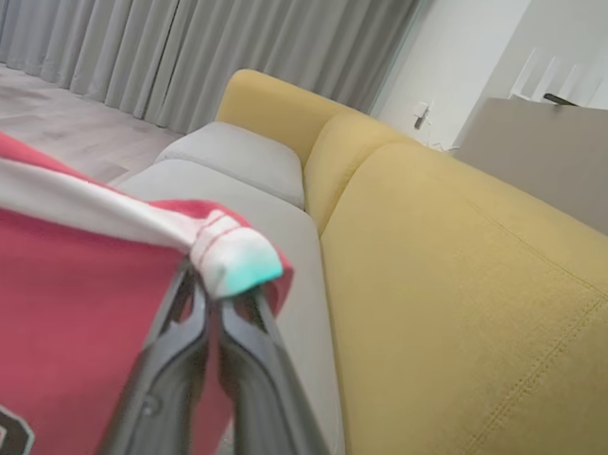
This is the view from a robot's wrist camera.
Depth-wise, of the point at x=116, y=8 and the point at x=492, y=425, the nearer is the point at x=492, y=425.
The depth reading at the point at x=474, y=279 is 0.60 meters.
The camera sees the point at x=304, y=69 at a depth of 3.39 meters.
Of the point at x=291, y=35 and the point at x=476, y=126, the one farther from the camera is the point at x=291, y=35.
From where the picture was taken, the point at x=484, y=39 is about 1.83 meters away.
